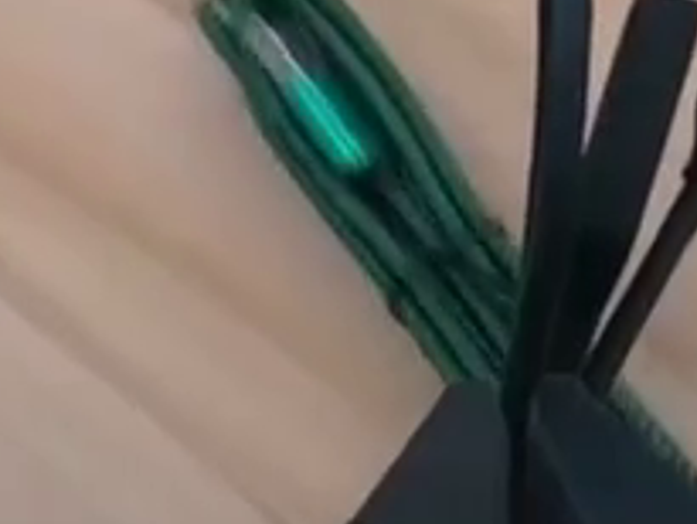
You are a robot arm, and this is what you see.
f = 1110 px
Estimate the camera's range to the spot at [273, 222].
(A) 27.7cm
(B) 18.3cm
B

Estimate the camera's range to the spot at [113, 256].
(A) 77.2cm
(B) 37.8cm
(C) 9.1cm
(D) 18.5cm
D

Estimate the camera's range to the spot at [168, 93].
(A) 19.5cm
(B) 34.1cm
A

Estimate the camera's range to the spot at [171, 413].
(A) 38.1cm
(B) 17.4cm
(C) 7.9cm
B

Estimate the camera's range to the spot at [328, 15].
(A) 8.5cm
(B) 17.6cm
B

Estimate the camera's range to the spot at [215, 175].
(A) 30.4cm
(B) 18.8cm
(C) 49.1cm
B

